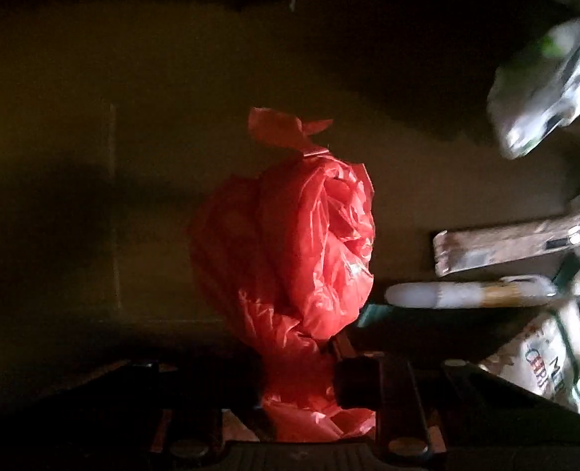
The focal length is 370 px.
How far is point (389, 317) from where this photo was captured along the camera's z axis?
0.232 metres

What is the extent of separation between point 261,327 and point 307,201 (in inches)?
1.53

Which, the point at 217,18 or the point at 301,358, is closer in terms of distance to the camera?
the point at 301,358

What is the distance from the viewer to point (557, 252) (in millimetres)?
227

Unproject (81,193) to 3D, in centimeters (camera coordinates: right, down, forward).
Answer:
(-13.4, -2.8, 21.3)

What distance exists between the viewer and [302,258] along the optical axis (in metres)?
0.101

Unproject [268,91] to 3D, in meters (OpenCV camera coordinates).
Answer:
(-0.013, -0.086, 0.212)

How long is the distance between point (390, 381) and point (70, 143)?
228 mm

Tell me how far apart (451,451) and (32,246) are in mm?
264

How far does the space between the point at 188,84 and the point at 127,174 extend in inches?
2.59

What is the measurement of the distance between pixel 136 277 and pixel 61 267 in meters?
0.057

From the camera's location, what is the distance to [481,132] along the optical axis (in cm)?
22.3

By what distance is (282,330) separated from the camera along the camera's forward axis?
10.8 cm

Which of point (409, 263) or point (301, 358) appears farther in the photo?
point (409, 263)

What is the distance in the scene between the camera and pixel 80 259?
218mm

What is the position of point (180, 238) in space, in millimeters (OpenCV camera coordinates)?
(-66, 2, 220)

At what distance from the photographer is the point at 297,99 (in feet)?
0.703

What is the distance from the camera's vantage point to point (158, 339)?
8.96 inches

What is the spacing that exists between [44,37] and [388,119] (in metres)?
0.244

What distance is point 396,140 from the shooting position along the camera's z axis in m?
0.221
